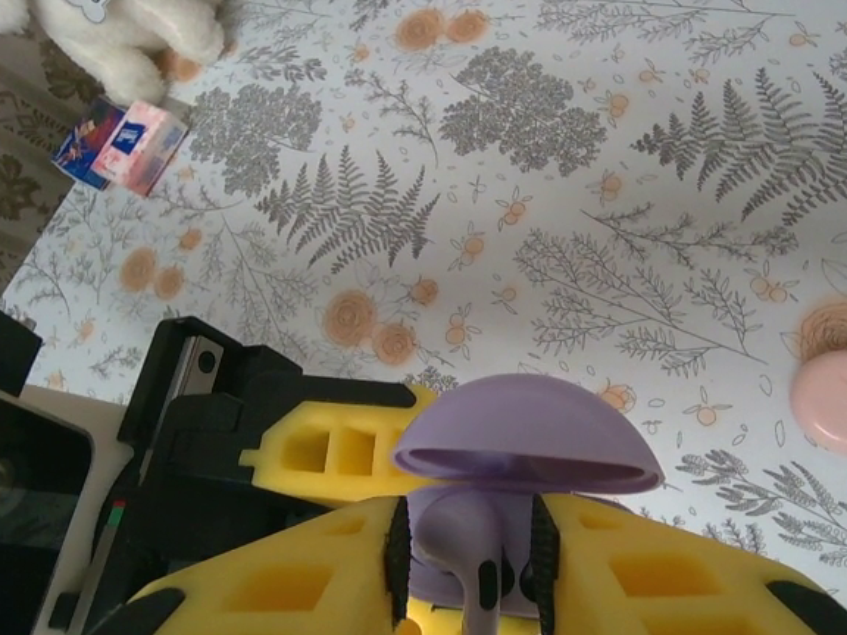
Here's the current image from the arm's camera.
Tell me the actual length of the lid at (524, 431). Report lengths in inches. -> 1.6in
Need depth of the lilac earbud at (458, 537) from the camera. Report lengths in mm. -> 95mm
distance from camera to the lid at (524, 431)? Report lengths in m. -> 0.094m
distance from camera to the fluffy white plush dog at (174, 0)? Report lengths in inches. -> 19.2in
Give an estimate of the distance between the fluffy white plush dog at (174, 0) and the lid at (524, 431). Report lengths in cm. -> 55.0cm
